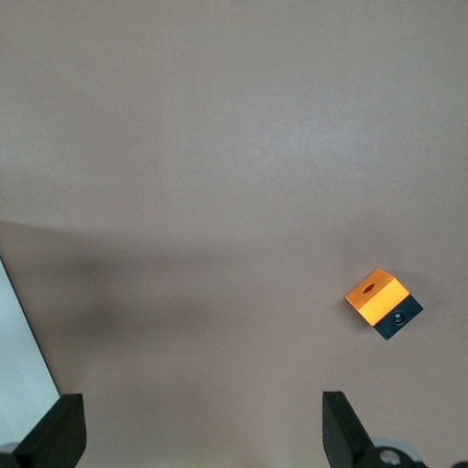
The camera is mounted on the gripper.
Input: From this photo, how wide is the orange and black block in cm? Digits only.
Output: 8.8
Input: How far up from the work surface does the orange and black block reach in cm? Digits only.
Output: 7.5
